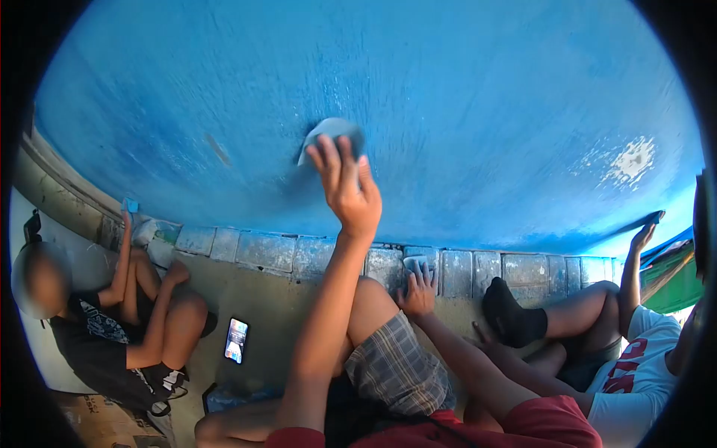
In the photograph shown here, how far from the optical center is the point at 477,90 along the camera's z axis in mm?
178

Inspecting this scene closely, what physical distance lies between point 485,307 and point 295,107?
25.86 inches

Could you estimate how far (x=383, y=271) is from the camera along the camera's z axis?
2.092 feet

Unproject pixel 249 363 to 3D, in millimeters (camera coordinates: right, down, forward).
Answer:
(-333, 406, 537)

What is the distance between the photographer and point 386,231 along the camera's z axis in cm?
61.8

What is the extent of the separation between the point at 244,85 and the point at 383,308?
18.48 inches

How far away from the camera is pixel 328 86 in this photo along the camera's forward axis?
0.20m

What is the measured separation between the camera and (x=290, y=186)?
0.41 meters

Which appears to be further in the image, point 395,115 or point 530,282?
point 530,282

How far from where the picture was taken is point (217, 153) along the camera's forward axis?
322mm

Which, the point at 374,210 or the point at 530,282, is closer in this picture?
the point at 374,210

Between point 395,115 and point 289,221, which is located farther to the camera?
point 289,221

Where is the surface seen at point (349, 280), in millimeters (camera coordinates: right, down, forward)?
(-17, 77, 329)

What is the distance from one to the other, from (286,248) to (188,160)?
400 millimetres

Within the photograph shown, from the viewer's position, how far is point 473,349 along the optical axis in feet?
1.27

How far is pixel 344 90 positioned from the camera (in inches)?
8.13

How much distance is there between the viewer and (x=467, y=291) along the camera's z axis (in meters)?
0.60

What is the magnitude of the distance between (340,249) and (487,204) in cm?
28.7

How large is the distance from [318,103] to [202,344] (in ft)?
2.55

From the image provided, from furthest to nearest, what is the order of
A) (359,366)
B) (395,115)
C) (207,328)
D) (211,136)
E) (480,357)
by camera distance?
(207,328), (359,366), (480,357), (211,136), (395,115)

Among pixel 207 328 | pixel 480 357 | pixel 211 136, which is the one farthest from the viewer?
pixel 207 328

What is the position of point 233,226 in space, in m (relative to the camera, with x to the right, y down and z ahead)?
(-0.429, -0.003, 0.686)

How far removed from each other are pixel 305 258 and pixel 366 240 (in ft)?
1.24
